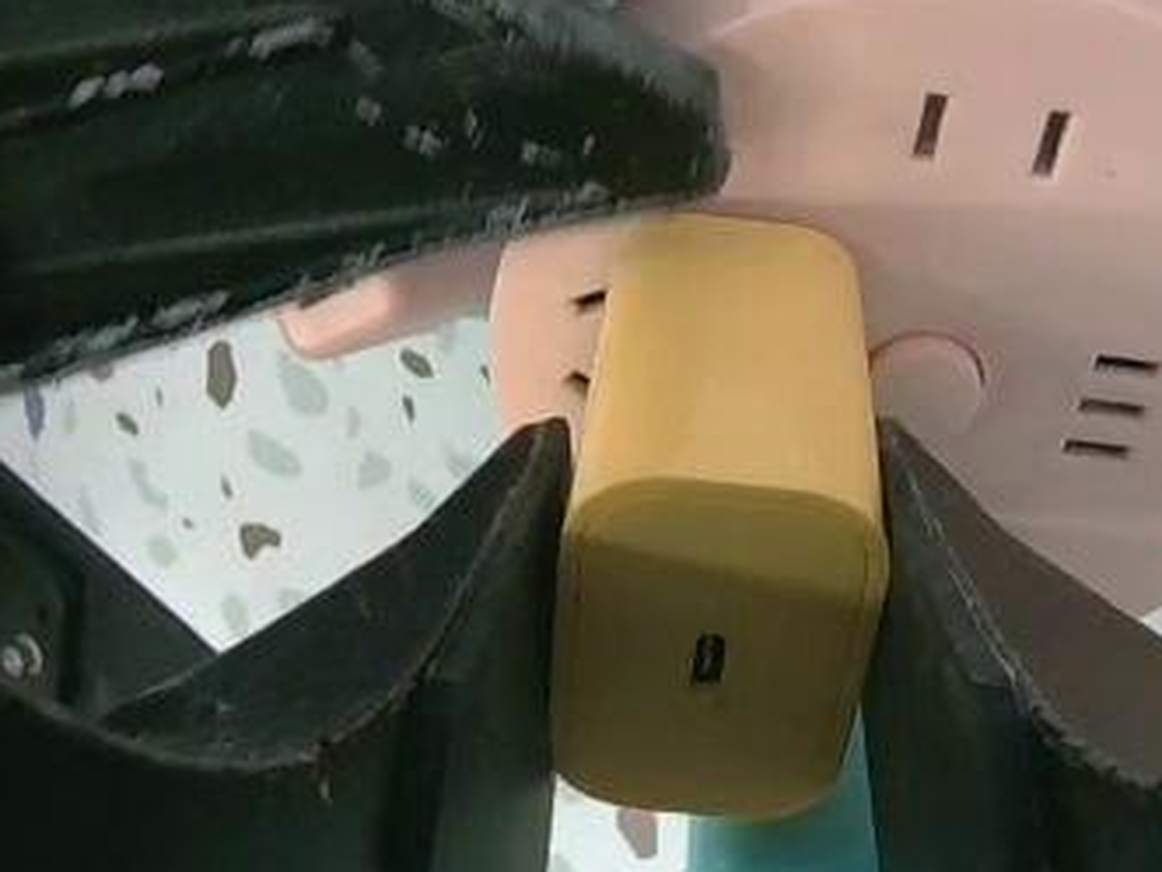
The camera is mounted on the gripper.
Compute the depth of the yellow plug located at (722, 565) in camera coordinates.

Around 11.5 centimeters.

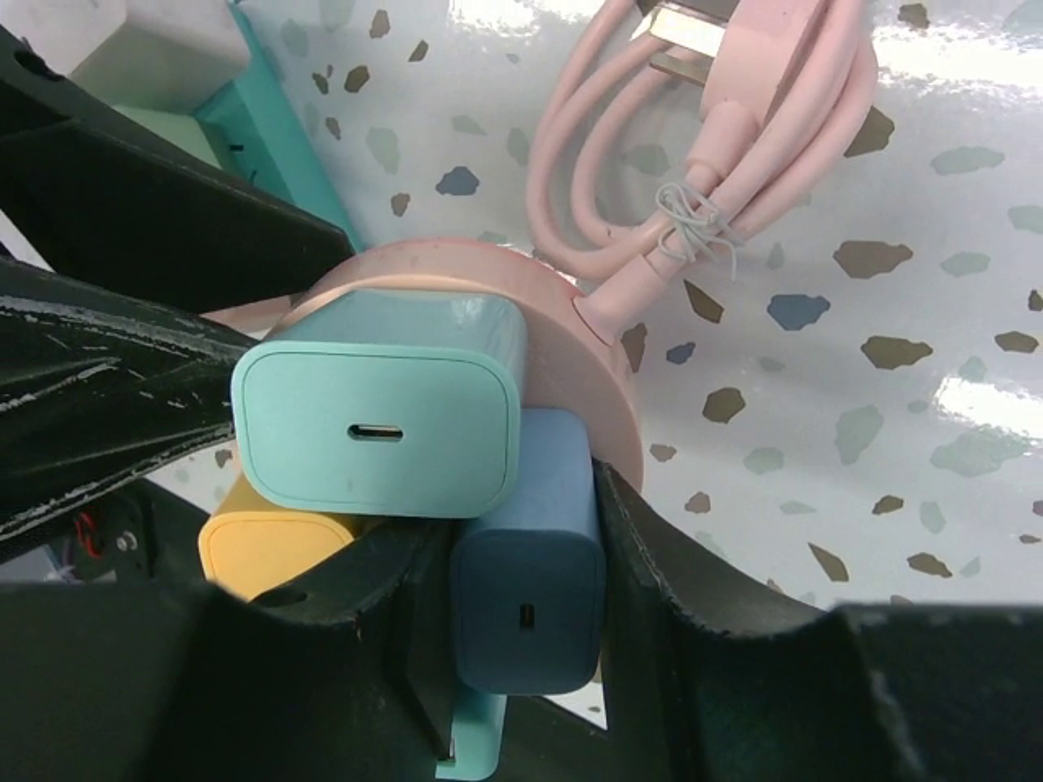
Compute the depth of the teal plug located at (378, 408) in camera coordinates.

Around 9.4 centimeters.

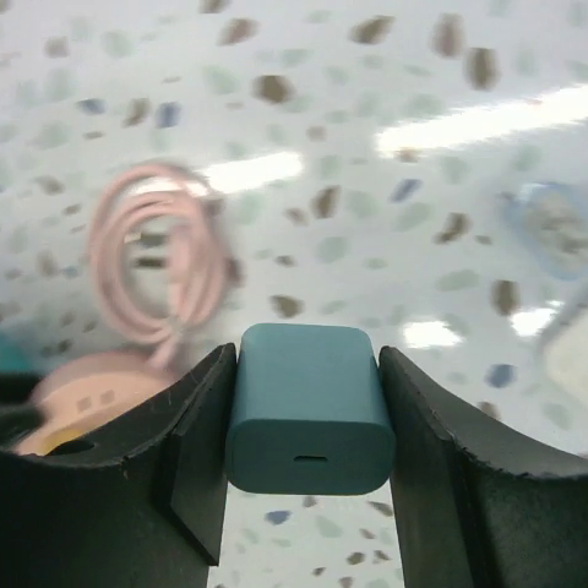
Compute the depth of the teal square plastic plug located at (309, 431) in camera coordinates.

Around 11.1 centimeters.

